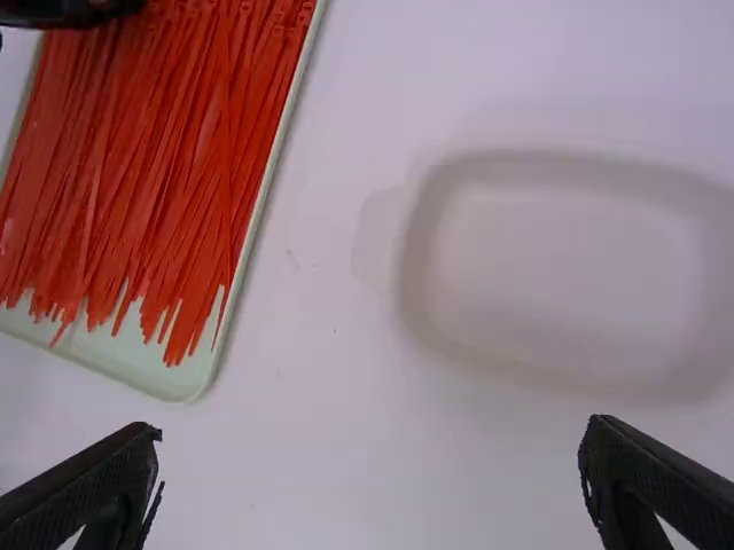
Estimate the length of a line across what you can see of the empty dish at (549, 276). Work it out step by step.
Actual size ~ 14.3 cm
Edge pixels: (555, 384), (582, 153)
Apparent size = sqrt((582 - 555)**2 + (384 - 153)**2) = 233 px
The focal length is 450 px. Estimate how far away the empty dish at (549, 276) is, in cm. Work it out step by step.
Distance = focal length * actual size / apparent size = 450 * 14.3 / 233 = 27.6 cm
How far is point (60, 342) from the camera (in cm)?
37.0
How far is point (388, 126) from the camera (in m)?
0.316
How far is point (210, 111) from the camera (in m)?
0.345
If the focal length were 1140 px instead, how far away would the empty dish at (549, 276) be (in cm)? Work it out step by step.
Distance = focal length * actual size / apparent size = 1140 * 14.3 / 233 = 70.0 cm
